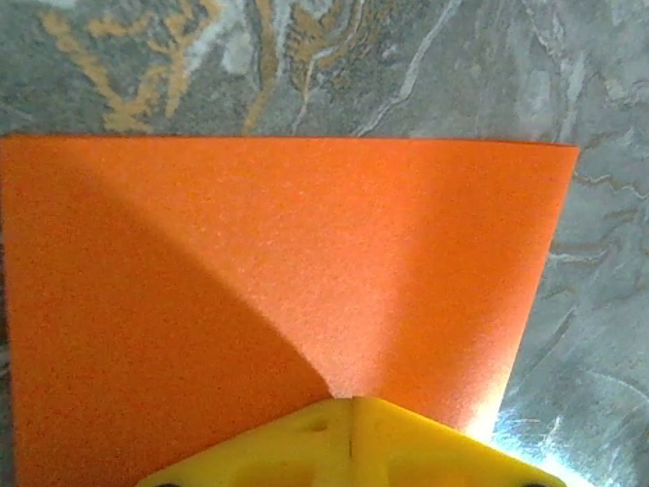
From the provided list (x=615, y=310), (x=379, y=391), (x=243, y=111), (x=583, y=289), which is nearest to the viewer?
(x=243, y=111)

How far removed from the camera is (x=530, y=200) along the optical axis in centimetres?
10.5

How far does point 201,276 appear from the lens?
0.064 metres

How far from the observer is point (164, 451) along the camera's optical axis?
2.75 inches

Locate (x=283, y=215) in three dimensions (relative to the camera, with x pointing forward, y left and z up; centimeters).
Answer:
(6.8, 0.5, 0.3)

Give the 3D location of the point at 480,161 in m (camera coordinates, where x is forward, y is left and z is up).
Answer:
(0.091, -0.026, 0.014)

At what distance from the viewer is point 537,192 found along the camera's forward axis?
4.18 inches

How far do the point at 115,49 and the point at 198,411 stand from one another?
4.5cm

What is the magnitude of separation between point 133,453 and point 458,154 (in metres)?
0.063

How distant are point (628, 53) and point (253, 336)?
10.3cm

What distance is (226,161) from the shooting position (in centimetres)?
6.1

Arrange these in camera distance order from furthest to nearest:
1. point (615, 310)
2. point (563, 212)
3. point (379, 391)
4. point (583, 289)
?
point (615, 310) > point (583, 289) > point (563, 212) > point (379, 391)

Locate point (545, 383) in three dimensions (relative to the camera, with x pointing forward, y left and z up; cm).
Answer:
(15.3, -6.3, -4.0)

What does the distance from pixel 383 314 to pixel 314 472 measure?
2.7cm

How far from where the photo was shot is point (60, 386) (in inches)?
2.27

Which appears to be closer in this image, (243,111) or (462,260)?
(243,111)

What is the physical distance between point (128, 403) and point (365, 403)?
1.49 inches

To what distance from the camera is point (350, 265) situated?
0.259 feet

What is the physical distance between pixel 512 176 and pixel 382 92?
38mm

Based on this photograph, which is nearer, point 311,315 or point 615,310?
point 311,315

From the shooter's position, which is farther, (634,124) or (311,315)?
(634,124)

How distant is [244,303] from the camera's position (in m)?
0.069

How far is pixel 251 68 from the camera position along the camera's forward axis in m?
0.059
